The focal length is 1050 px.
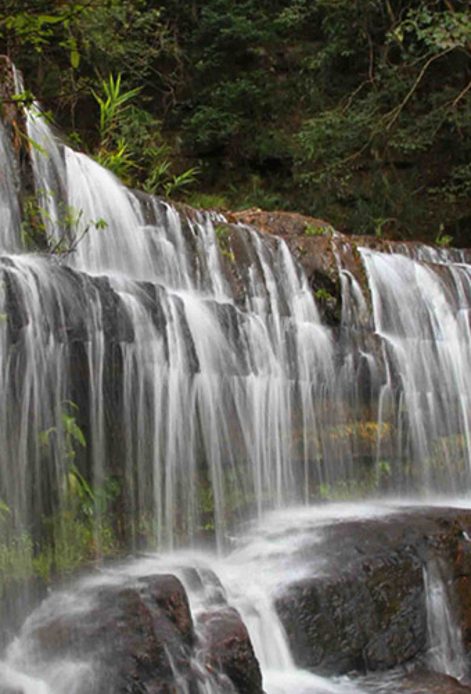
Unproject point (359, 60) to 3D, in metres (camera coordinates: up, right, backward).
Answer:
(4.41, 1.90, -16.11)

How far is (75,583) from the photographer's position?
233 inches

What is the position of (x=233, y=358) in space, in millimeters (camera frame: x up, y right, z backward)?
(-84, -21, -8334)

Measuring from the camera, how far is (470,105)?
14.6 meters

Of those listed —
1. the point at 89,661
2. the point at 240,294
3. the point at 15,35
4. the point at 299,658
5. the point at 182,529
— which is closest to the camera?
the point at 15,35

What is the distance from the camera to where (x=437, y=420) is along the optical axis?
988 cm

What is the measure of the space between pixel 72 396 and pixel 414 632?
8.28 ft

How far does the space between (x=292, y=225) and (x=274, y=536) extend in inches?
167

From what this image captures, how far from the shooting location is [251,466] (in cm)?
829

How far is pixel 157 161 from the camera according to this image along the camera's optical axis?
15.3m

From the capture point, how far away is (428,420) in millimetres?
9821

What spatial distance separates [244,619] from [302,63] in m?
11.4

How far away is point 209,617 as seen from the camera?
5.67m

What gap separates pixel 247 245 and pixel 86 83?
6.51m

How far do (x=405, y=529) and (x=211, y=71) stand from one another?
11.4 meters

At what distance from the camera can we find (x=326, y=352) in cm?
938

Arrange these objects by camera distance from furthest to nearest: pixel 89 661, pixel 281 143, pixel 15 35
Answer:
pixel 281 143, pixel 89 661, pixel 15 35

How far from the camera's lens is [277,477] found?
851 cm

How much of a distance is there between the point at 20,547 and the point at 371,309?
509 cm

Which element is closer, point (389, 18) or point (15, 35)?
point (15, 35)

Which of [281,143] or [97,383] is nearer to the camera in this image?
[97,383]

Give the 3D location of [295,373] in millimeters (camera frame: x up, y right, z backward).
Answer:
(-220, 508, -9018)
